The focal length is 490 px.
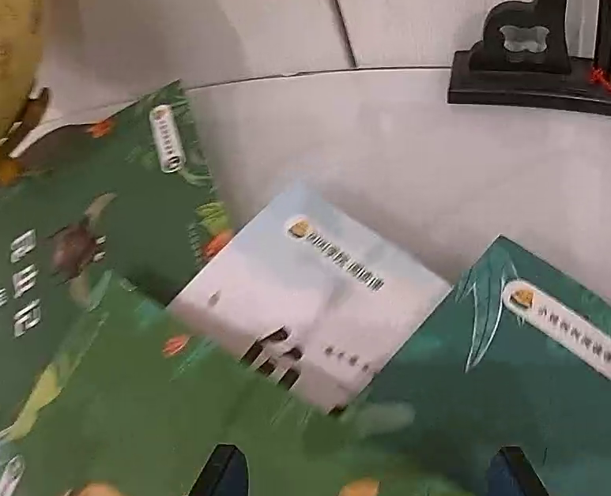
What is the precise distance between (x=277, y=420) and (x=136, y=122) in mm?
197

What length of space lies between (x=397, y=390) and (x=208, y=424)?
2.63 inches

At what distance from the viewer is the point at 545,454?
0.122m

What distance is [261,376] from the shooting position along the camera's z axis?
0.535 ft

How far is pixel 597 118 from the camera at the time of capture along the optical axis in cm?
20.2

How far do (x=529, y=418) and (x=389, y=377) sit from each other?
0.156 ft

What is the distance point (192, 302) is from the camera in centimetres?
19.9

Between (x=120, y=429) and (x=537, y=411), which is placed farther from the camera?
(x=120, y=429)

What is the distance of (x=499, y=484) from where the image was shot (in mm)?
98

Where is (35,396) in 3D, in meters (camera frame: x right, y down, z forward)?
(-0.130, 0.064, 0.198)

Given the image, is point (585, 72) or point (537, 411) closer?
point (537, 411)

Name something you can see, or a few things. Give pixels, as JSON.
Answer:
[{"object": "counter", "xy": [517, 166]}]

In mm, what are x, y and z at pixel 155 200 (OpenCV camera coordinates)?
(-75, -25, 237)

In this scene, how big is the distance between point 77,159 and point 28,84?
5.9 cm

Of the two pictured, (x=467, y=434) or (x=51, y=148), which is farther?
(x=51, y=148)

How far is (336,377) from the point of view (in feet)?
0.542

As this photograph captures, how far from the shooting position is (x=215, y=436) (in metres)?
0.157

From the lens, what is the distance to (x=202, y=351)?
0.578 feet
